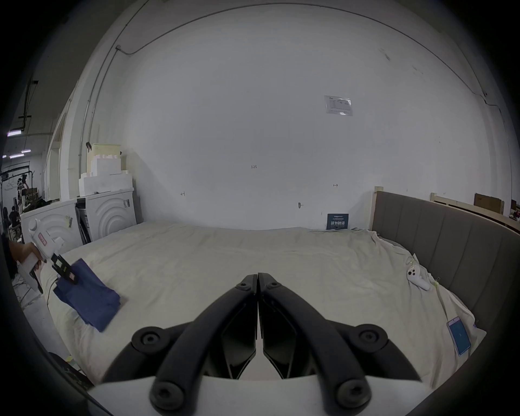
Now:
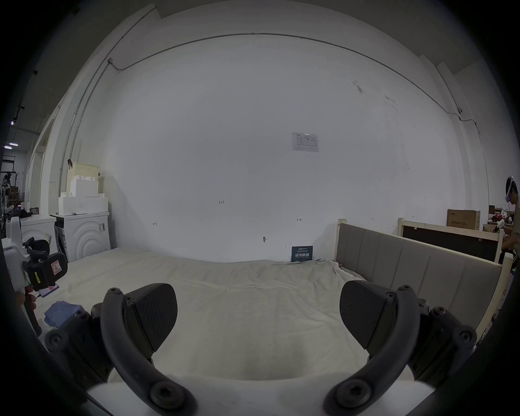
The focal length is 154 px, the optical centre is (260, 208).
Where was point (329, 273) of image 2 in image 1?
[368, 241]
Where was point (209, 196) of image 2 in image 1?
[240, 161]
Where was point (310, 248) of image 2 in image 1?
[346, 216]
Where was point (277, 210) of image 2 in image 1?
[313, 175]
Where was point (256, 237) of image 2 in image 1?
[290, 203]
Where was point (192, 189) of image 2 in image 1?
[222, 155]
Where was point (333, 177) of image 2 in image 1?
[368, 143]
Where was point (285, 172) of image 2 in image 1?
[320, 135]
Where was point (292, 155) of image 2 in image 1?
[326, 118]
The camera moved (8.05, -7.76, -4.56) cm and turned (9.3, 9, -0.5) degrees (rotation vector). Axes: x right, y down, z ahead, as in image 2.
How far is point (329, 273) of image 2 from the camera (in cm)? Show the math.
Same point in image 1: (368, 241)
Lens distortion: too large to triangulate
Depth ~ 84.5 cm
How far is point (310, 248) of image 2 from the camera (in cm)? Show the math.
Same point in image 1: (346, 216)
Lens distortion: too large to triangulate
Depth ~ 118.8 cm
